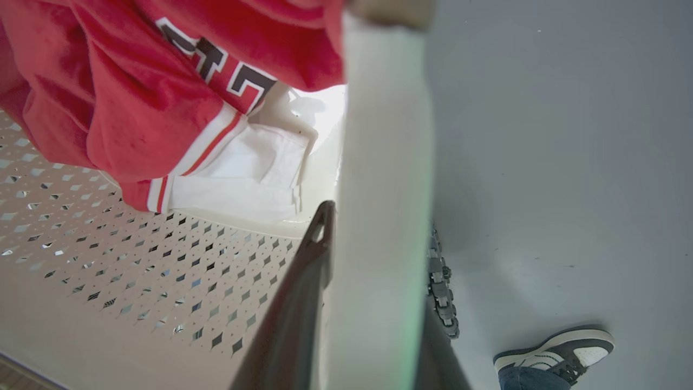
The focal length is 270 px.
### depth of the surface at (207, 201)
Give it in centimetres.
From the lens, the surface at (207, 201) is about 25.6 cm away.

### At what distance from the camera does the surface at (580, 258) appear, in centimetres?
From the lens, the surface at (580, 258) is about 26.0 cm away.

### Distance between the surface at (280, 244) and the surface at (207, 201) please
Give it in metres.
The vector from the surface at (280, 244) to the surface at (207, 201) has a length of 0.081 m.

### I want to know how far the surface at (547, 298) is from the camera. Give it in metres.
The distance between the lens and the surface at (547, 298) is 0.261 m.

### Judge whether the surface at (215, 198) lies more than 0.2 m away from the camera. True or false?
True.

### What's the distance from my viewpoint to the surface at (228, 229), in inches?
The camera sees the surface at (228, 229) at a depth of 10.5 in.

